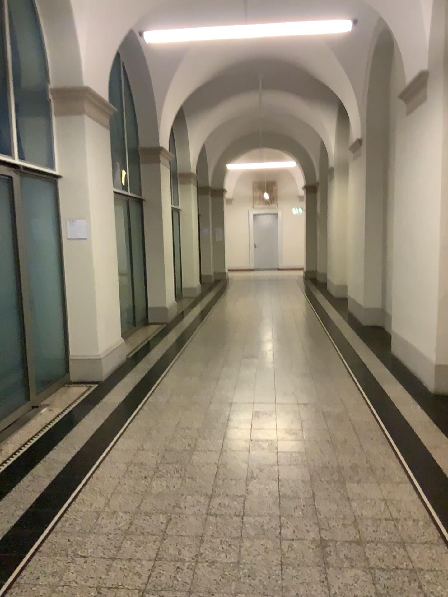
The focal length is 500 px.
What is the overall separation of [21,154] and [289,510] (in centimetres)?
369

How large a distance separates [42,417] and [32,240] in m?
1.70

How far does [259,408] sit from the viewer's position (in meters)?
4.35

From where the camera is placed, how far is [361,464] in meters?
3.25

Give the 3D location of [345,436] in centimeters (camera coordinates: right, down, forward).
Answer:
(91, 107, 369)

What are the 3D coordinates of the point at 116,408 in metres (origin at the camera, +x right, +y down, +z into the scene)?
(-0.95, 1.04, 4.45)

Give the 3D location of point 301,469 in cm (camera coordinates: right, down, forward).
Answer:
(50, 114, 321)

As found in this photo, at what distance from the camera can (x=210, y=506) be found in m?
2.81

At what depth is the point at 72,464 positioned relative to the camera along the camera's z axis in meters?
3.37

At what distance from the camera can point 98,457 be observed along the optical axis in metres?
3.46

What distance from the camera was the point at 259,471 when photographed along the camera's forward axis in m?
3.20

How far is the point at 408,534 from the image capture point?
8.25 feet

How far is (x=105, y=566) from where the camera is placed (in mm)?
2338

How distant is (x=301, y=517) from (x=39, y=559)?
1.33 metres

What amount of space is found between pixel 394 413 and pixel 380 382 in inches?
31.3

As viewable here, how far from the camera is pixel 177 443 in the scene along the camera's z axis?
366 centimetres

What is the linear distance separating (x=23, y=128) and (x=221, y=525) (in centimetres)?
375
